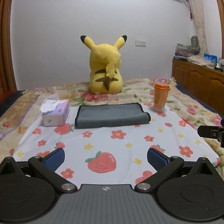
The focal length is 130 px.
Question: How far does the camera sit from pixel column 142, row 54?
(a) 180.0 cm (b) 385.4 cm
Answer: a

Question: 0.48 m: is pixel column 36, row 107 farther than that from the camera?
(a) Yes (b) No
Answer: a

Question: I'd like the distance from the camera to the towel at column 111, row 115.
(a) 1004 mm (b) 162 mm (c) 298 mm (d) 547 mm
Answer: d

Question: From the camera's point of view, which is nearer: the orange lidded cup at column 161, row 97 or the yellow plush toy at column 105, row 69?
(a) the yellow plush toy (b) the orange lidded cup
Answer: b

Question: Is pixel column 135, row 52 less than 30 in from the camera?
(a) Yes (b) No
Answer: b

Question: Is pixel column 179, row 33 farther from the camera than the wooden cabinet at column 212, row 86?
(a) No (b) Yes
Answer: b

